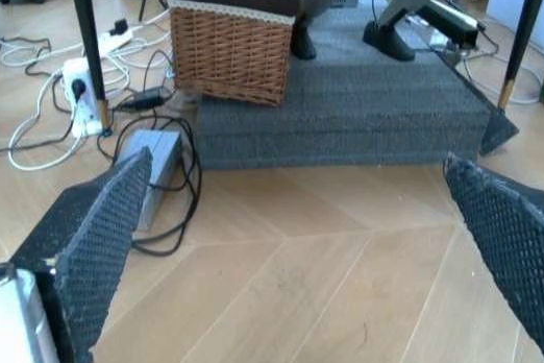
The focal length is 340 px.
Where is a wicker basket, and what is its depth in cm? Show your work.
Position in the image: (229, 48)
Edges: (173, 45), (288, 60)
Span in the image = √((288 - 173)² + (60 - 45)²) = 116 px
Real span ≈ 28.8 cm
Depth = focal length × real span / span in the image = 340 × 28.8 / 116 = 84.4 cm
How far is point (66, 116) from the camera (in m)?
1.110
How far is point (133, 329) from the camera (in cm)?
60.6
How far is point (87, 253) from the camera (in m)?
0.079
